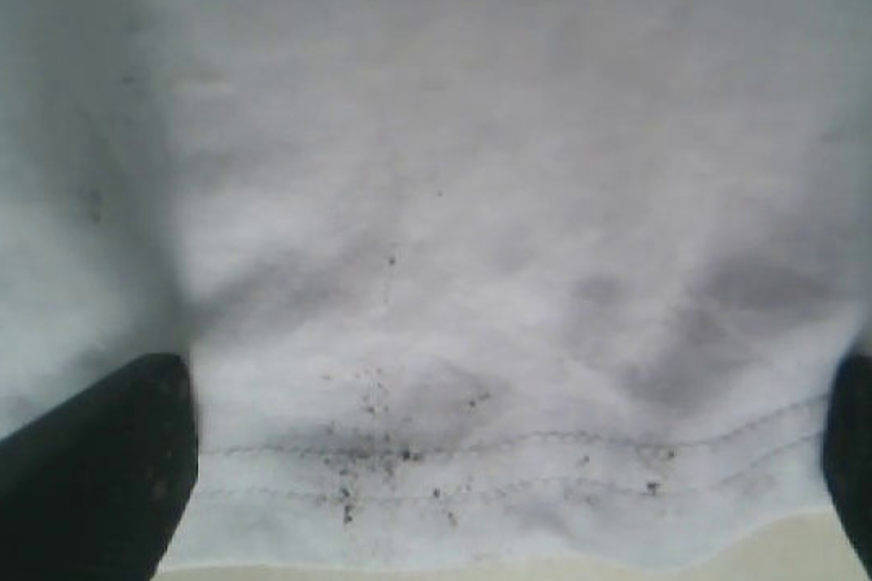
Where is the stitched hem at pixel (530, 508) vertically relative to where my hand is pointing, in the wrist camera image? Tell me briefly.
About 0.013 m down.
